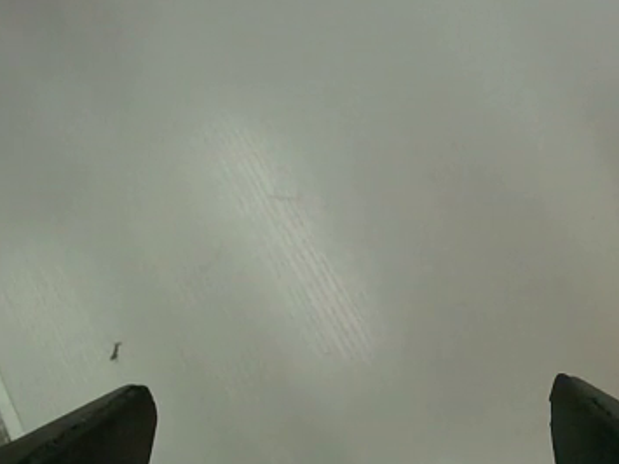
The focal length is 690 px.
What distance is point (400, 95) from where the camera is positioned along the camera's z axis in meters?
0.503

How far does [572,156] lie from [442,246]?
0.382 feet

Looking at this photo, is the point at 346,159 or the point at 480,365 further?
the point at 346,159

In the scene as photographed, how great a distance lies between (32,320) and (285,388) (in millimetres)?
172

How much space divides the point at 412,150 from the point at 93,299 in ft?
0.779

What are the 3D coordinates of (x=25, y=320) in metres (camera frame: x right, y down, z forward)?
(-0.185, 0.058, 0.464)

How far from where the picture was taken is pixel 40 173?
50.0cm

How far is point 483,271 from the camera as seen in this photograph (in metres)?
0.453

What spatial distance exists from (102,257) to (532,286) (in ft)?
0.945

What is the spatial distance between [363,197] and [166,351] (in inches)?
6.53

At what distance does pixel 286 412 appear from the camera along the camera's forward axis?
0.430 metres

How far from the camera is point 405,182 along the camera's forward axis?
1.573ft

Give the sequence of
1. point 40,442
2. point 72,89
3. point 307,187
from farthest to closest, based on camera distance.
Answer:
1. point 72,89
2. point 307,187
3. point 40,442

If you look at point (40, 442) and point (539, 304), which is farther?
point (539, 304)

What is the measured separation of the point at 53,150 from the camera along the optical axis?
0.505 meters

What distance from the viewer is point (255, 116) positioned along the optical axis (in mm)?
505

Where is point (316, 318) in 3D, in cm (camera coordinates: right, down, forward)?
(0.5, 5.7, 45.0)

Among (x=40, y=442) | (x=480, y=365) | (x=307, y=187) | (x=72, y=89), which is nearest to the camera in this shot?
(x=40, y=442)

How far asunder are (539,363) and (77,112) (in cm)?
36.4

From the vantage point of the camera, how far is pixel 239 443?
0.425 metres

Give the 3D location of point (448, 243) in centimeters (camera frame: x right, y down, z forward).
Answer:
(9.4, 0.8, 46.2)

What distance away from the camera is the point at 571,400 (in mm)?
127

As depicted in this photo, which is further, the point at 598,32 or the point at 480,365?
the point at 598,32
